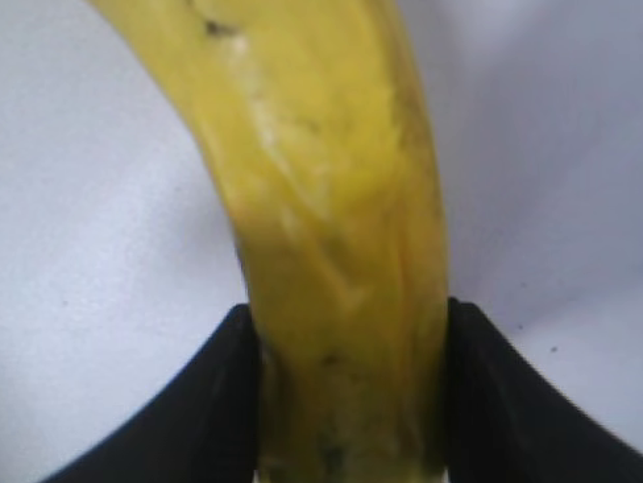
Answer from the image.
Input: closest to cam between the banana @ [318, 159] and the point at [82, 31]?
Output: That's the banana @ [318, 159].
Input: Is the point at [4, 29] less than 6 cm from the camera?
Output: no
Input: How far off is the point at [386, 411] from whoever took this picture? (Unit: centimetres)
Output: That's 9.7 cm.
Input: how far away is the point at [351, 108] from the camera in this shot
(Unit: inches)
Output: Somewhere near 3.2 in.
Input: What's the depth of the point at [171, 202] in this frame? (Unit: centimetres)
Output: The depth is 13.0 cm.
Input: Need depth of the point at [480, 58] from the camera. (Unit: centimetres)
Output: The point at [480, 58] sits about 11.6 cm away.
